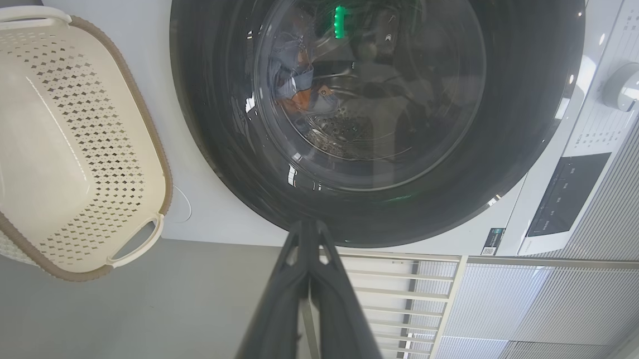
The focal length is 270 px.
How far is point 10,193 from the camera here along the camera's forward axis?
33.4 centimetres

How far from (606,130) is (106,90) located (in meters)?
0.686

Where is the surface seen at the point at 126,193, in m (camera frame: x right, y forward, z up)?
(-0.317, 0.444, -0.023)

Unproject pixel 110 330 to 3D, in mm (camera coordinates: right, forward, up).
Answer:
(-375, 476, -272)

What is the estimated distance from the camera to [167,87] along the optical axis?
15.30 inches

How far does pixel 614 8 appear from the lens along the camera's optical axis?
0.900 ft

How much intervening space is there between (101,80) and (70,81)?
4.4 centimetres

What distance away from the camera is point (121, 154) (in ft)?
1.411

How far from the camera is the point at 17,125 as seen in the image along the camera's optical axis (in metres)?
0.341

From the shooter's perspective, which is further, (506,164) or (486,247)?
(486,247)

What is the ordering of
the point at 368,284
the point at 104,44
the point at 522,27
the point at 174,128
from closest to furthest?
1. the point at 522,27
2. the point at 104,44
3. the point at 174,128
4. the point at 368,284

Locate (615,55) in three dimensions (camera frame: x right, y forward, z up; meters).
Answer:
(0.342, 0.302, 0.143)

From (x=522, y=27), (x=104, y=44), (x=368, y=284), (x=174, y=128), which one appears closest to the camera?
(x=522, y=27)

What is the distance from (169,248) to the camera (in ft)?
2.082

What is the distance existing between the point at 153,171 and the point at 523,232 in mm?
617

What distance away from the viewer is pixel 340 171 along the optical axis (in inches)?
17.99

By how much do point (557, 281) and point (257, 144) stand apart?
32.85 inches

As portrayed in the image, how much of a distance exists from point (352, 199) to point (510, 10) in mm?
291

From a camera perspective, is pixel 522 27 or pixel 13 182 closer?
pixel 522 27

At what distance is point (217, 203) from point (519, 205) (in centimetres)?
50.0

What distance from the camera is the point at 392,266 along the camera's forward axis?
2.163 ft

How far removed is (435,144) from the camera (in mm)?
376

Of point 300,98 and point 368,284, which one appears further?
point 368,284
